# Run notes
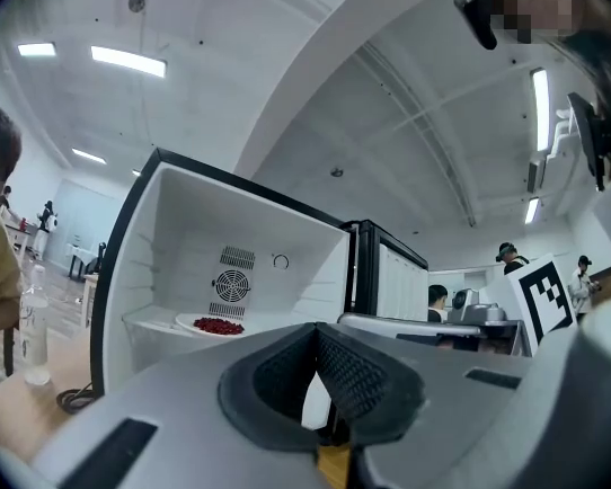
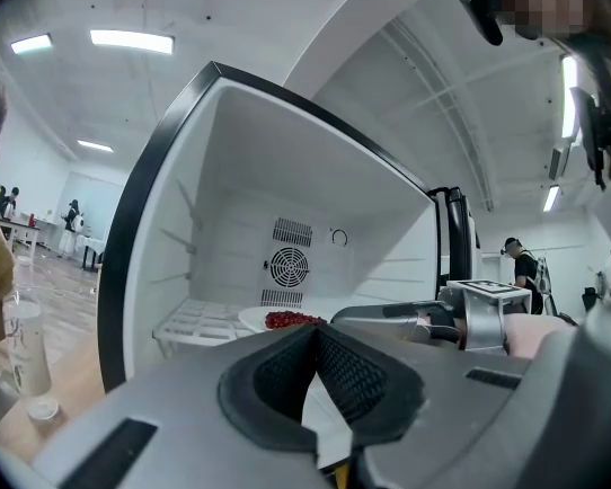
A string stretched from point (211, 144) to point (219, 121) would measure three centimetres.
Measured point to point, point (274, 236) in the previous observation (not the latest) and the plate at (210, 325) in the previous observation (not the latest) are twenty-four centimetres apart.
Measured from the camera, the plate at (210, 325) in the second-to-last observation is twenty-five centimetres away.
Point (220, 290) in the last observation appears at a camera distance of twenty-eight centimetres.
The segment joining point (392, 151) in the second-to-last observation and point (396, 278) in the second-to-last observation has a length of two hundred eighty centimetres.
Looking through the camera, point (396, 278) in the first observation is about thirty-eight centimetres away.
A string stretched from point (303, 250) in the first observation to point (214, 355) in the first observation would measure forty-one centimetres.
